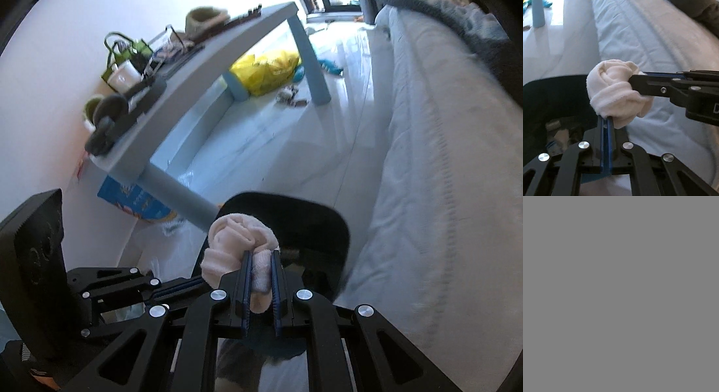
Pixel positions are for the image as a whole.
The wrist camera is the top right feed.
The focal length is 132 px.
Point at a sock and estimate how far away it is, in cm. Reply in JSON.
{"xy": [617, 90], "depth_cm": 10.6}
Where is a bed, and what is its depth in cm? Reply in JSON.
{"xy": [649, 30], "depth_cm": 22.6}
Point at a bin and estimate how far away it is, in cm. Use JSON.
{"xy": [561, 132], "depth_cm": 45.4}
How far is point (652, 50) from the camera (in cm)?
21.8
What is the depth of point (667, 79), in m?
0.102
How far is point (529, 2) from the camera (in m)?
0.794
